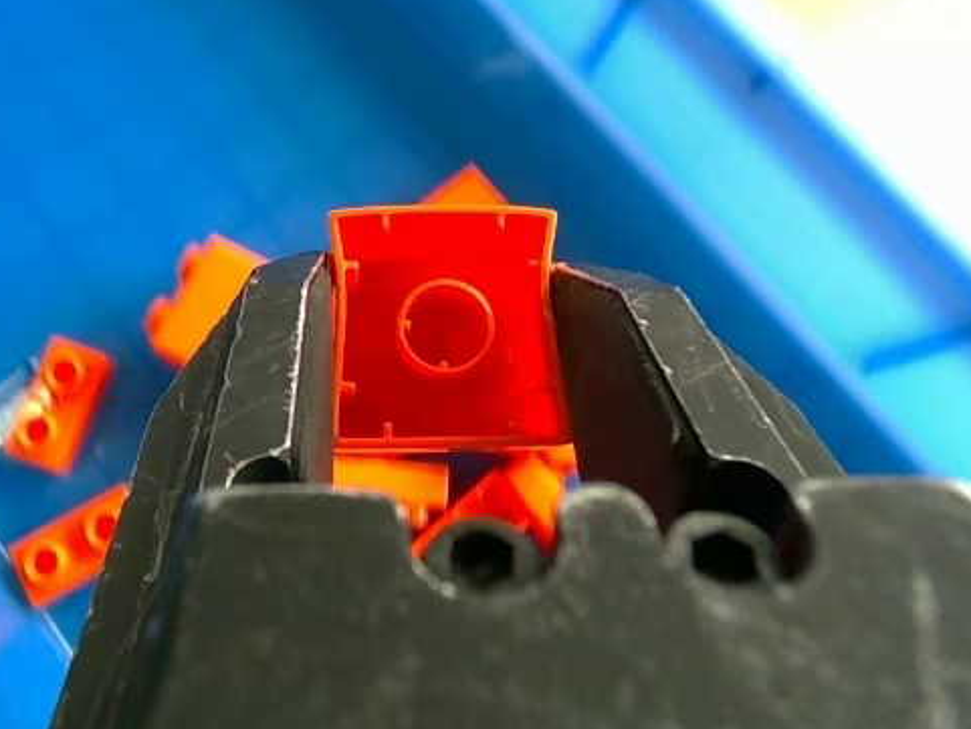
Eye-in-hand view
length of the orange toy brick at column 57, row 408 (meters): 0.030
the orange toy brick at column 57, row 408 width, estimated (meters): 0.017
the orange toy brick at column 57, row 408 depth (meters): 0.193
